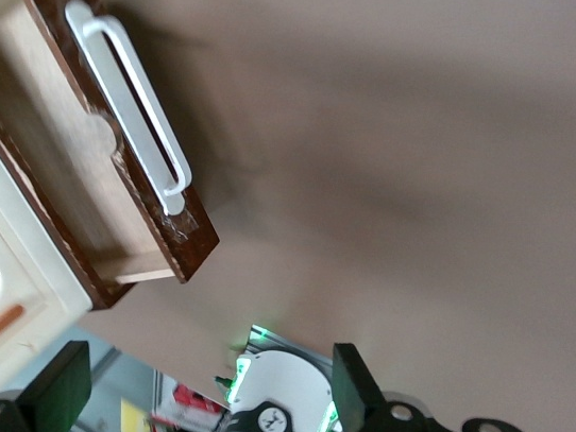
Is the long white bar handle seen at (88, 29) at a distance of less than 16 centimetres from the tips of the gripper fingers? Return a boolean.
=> False
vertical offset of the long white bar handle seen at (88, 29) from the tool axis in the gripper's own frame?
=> 16.6 centimetres up
